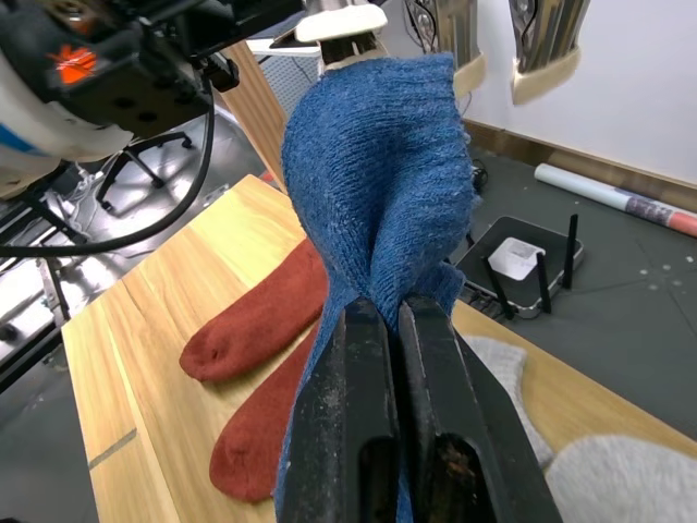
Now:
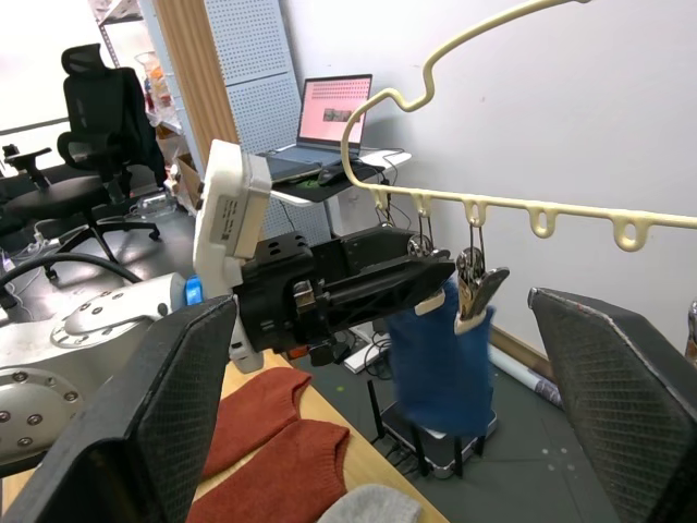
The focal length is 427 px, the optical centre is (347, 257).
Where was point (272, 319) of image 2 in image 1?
moved
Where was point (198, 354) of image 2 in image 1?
on the gripper
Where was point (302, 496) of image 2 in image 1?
hidden
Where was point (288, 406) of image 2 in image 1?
hidden
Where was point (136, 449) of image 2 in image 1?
on the gripper
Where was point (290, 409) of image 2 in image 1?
hidden
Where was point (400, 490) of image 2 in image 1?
[494, 338]
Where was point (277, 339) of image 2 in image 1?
moved
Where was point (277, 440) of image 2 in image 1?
hidden
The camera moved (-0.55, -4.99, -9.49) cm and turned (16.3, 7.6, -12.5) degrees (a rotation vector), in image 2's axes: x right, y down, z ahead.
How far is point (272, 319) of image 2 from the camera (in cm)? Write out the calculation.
In image 1: it moved, so can't triangulate
Estimated depth ≈ 20.9 cm
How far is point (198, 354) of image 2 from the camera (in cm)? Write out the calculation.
In image 1: it moves with the camera, so can't triangulate
Estimated depth ≈ 8.0 cm
